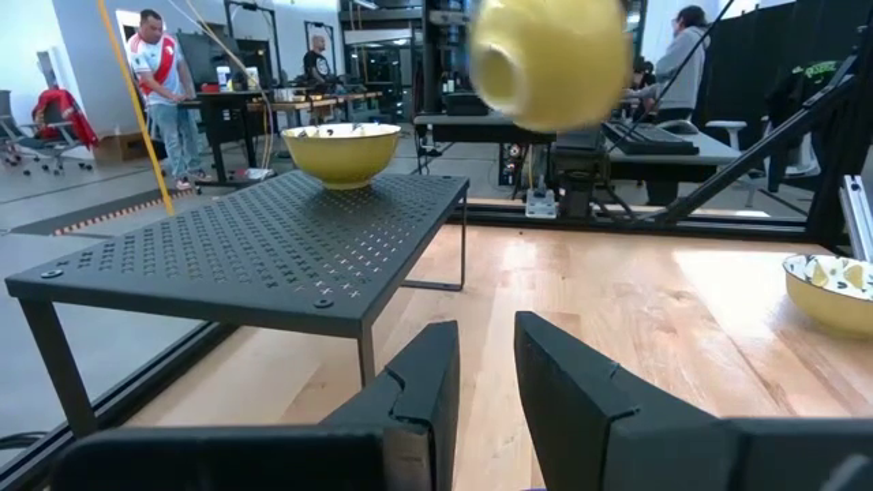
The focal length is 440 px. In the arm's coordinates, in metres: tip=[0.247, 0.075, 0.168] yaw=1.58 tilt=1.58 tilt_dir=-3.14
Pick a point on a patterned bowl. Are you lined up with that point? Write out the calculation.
Patterned bowl: pixel (843, 295)
Spot straight below the gripper: below the picture
Error right in the picture ≈ 0.347 m
Error up in the picture ≈ 0.258 m
Picture right, in the arm's axes = (cos(yaw), sin(yaw)) = (cos(1.58), sin(1.58)) = (-0.009, 1.000)
Picture up, in the arm's axes = (-sin(yaw), cos(yaw)) = (-1.000, -0.009)
Move = error right * picture right + error up * picture up = 0.347 * (-0.009, 1.000) + 0.258 * (-1.000, -0.009) = (-0.261, 0.345) m
Goal = tip + move = (0.247, 0.075) + (-0.261, 0.345) = (-0.014, 0.420) m
Distance to move = sqrt((-0.261)^2 + 0.345^2) = 0.433 m
Lined up (within 0.02 m)? 0.433 >= 0.02, so no
